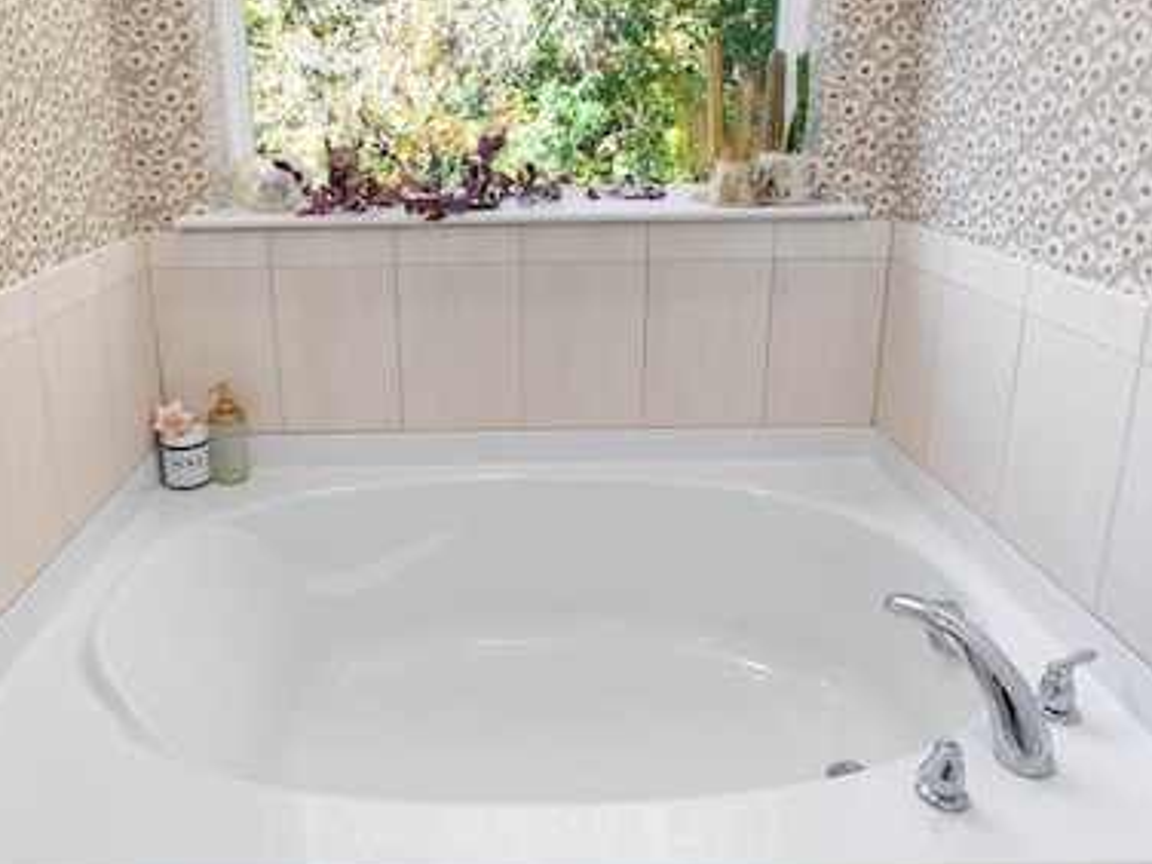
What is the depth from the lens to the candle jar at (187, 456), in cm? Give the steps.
Opposite edges: (190, 424), (190, 490)
Actual size across the line of sight ≈ 12.9 cm
Apparent size = 490 − 424 = 66 px
Focal length ≈ 940 px
Distance from the camera = focal length × actual size / apparent size = 940 × 12.9 / 66 = 183.7 cm
